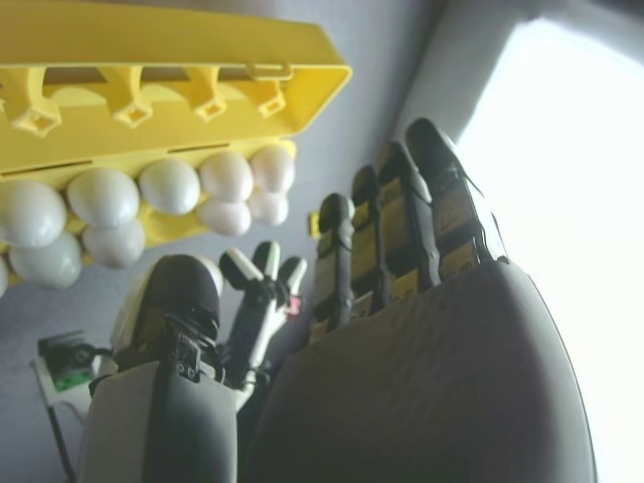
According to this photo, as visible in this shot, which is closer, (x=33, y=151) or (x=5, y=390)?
(x=33, y=151)

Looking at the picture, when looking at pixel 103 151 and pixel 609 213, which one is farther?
pixel 609 213

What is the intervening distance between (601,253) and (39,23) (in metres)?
0.441

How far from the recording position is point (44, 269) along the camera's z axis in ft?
0.706

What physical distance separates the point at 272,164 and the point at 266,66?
10.7 centimetres

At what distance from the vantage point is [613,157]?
27.9 centimetres

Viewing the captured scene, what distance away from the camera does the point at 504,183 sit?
36.2 cm

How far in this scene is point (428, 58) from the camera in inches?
14.29

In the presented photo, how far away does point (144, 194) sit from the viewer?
0.237 m

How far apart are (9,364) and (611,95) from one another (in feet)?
1.961

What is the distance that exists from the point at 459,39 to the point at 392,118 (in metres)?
0.110

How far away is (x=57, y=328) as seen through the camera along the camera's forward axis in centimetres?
32.6

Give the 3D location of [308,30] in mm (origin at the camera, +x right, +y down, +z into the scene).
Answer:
(-23, -145, 212)

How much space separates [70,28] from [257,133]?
14.3 centimetres

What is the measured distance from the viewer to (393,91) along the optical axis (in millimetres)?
379

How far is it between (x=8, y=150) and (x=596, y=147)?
422 millimetres

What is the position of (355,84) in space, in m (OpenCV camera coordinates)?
(0.012, -0.177, 0.339)

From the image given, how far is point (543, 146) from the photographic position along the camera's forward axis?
0.315 m

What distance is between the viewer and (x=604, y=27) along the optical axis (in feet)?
0.779

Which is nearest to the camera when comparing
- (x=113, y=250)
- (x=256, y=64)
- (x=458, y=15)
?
(x=256, y=64)

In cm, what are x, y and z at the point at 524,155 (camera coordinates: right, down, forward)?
(18.1, -10.2, 33.2)

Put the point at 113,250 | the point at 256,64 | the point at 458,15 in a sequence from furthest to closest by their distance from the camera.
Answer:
the point at 458,15 > the point at 113,250 > the point at 256,64
